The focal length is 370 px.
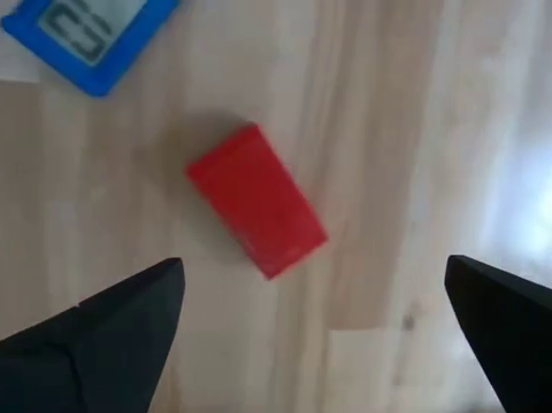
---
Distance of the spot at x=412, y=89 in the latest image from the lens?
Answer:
0.175 metres
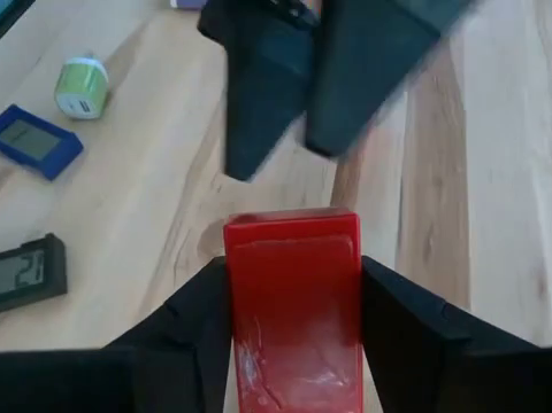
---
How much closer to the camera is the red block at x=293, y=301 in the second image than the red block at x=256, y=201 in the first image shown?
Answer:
0.059 metres
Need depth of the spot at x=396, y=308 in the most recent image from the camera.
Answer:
0.076 metres
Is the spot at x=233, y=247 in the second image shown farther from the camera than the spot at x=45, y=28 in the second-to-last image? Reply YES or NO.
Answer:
NO
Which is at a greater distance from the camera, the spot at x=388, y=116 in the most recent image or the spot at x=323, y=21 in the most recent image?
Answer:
the spot at x=388, y=116 in the most recent image
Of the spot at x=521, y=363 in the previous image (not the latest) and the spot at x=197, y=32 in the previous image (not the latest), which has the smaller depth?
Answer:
the spot at x=521, y=363 in the previous image (not the latest)
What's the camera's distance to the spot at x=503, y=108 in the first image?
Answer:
0.190 metres
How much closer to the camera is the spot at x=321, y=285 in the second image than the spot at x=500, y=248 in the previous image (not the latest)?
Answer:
0.117 metres
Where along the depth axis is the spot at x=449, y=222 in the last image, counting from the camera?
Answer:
0.241 metres
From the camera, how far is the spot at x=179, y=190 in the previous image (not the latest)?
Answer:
0.162 metres
